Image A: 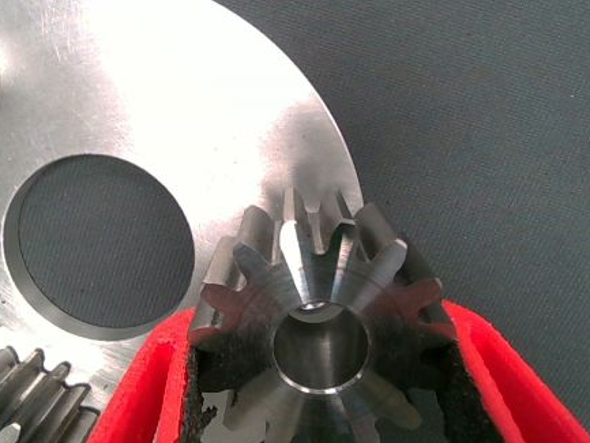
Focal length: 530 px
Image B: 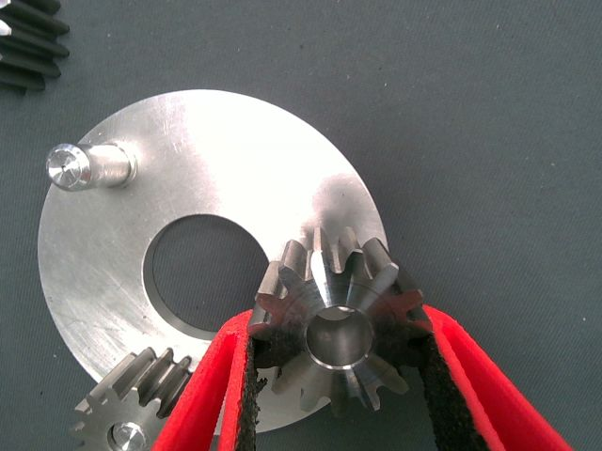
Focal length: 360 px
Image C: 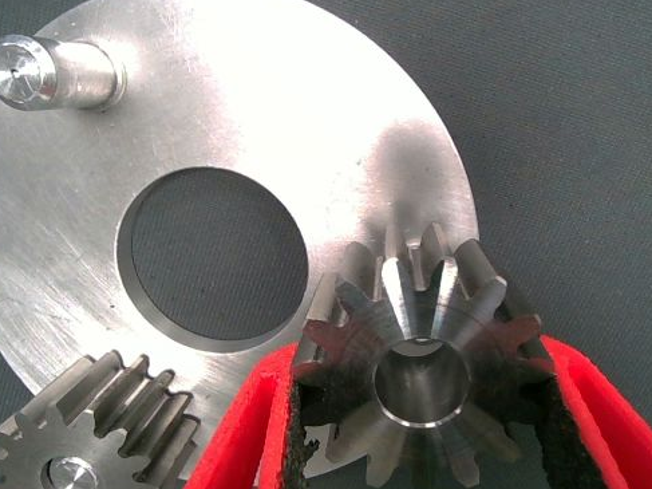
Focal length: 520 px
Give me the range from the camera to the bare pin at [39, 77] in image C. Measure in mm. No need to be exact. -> 108
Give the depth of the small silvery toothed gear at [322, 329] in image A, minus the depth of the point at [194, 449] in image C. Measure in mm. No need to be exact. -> -57
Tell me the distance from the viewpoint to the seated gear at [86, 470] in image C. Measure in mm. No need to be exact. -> 130
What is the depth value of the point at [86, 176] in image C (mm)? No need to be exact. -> 137
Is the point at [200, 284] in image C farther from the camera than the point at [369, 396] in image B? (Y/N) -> Y
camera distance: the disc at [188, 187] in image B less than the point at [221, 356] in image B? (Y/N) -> N
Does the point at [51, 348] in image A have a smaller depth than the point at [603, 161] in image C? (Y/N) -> N
